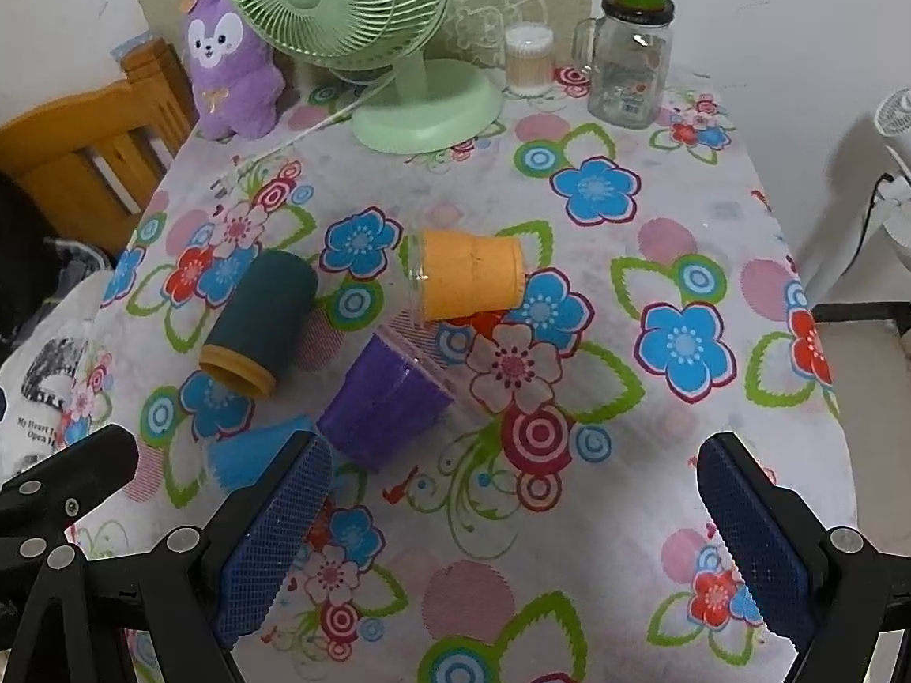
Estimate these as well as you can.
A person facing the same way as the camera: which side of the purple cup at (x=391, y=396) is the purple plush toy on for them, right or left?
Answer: Left
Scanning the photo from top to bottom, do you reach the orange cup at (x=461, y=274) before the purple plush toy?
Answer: No
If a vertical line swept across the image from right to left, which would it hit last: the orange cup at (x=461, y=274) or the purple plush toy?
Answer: The purple plush toy
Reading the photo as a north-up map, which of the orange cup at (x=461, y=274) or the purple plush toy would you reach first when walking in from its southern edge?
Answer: The orange cup
